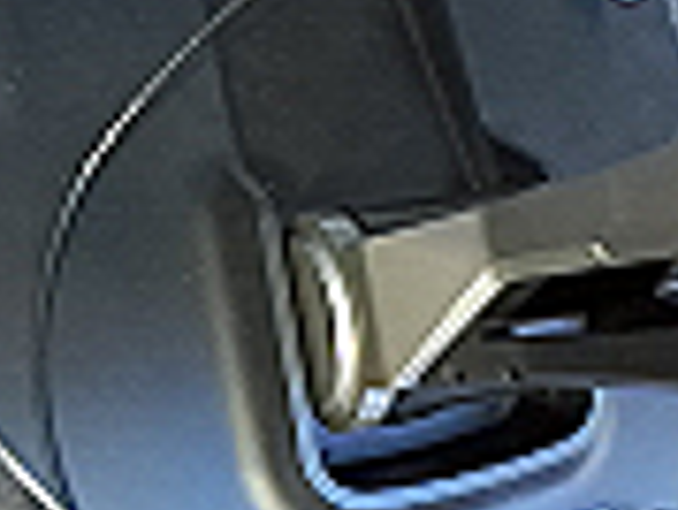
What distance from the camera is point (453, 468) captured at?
432mm

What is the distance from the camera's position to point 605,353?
0.823 ft

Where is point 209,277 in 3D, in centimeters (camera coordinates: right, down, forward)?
(-8.0, 1.4, 41.6)

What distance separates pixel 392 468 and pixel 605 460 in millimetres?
158

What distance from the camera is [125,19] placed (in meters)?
0.443

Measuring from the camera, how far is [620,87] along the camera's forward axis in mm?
595

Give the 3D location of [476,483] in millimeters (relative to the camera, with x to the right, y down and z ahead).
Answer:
(82, 139, 418)

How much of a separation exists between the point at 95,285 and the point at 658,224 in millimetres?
297

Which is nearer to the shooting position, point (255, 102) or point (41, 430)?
point (41, 430)

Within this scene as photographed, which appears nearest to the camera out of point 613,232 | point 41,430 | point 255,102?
point 613,232

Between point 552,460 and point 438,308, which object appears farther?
point 552,460

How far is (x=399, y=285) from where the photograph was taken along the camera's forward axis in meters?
0.313

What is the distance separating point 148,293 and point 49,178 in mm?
91

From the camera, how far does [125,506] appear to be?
362mm

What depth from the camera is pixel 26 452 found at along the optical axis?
0.350 meters

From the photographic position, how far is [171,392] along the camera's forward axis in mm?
389

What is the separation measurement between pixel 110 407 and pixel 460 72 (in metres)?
0.358

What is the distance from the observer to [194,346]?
0.401m

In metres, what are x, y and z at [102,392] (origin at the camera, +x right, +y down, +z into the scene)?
(-0.135, 0.078, 0.374)

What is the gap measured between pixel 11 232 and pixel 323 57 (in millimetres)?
274

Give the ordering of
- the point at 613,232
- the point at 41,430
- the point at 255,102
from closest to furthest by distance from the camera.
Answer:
the point at 613,232, the point at 41,430, the point at 255,102

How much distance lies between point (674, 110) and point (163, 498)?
0.513m

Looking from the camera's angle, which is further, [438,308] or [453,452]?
[453,452]
